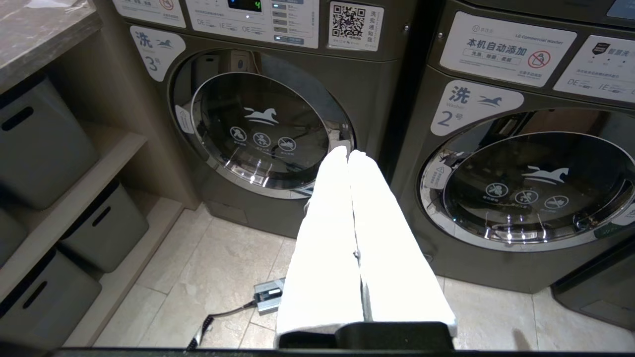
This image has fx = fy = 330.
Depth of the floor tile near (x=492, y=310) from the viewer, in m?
about 1.210 m
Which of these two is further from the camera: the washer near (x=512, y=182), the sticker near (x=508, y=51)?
the washer
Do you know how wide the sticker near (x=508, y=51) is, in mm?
about 103 mm
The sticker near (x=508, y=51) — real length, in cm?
about 19.2 cm
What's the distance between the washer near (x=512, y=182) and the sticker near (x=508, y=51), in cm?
about 37.9 cm
